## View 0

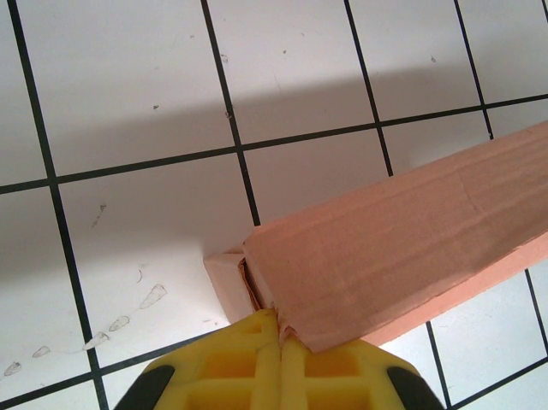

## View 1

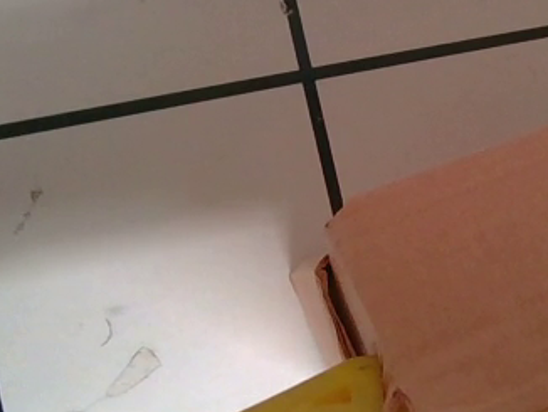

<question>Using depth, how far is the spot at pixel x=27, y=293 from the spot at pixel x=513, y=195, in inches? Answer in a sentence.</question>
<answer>The distance separating the spot at pixel x=27, y=293 and the spot at pixel x=513, y=195 is roughly 5.4 in.</answer>
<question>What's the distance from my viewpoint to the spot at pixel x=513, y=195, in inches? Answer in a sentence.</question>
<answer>In camera coordinates, the spot at pixel x=513, y=195 has a depth of 3.7 in.</answer>
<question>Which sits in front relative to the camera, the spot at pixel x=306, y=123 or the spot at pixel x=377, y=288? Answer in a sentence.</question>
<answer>In the comparison between the spot at pixel x=306, y=123 and the spot at pixel x=377, y=288, the closer to the camera is the spot at pixel x=377, y=288.</answer>
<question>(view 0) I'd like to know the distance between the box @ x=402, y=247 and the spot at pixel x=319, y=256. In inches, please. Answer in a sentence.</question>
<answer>A straight line from the box @ x=402, y=247 to the spot at pixel x=319, y=256 would be 1.0 in long.</answer>
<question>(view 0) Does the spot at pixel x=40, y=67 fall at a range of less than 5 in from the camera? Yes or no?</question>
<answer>no</answer>
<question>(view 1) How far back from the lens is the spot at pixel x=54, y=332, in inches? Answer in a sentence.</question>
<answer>The z-distance from the camera to the spot at pixel x=54, y=332 is 7.4 in.</answer>
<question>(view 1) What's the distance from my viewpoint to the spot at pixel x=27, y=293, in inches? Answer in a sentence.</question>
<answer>The image puts the spot at pixel x=27, y=293 at a depth of 7.4 in.</answer>
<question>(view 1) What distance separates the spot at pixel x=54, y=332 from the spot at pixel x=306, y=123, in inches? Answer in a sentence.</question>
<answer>The direct distance between the spot at pixel x=54, y=332 and the spot at pixel x=306, y=123 works out to 3.5 in.</answer>
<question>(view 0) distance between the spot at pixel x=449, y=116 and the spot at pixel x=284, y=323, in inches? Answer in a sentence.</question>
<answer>The spot at pixel x=449, y=116 and the spot at pixel x=284, y=323 sit about 9.3 in from each other.</answer>
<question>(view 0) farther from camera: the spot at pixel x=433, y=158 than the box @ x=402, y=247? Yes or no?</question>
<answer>yes</answer>
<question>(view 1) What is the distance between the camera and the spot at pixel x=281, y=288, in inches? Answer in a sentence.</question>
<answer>The estimated depth of the spot at pixel x=281, y=288 from the camera is 7.7 in.</answer>
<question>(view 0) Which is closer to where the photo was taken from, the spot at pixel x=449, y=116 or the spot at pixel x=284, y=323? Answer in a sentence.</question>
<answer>In the depth comparison of the spot at pixel x=449, y=116 and the spot at pixel x=284, y=323, the closer one is the spot at pixel x=284, y=323.</answer>
